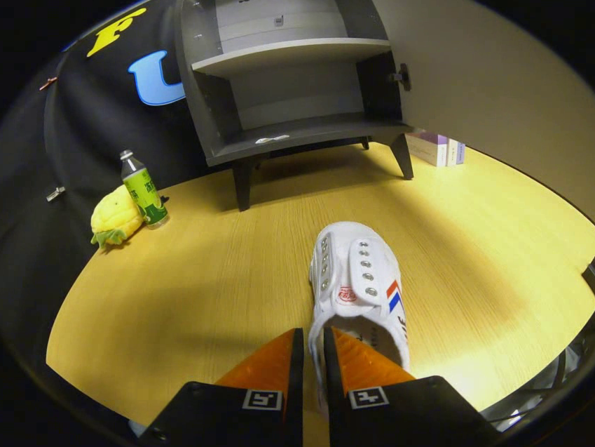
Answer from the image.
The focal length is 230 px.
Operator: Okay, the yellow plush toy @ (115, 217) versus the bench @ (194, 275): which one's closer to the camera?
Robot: bench
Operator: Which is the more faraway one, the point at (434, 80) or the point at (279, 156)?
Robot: point at (279, 156)
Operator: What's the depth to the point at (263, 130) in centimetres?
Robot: 44.8
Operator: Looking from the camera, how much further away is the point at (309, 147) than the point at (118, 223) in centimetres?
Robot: 25.0
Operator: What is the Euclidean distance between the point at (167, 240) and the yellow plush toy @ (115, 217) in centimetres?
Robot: 16.1
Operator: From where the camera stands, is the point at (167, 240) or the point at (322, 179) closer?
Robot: point at (167, 240)
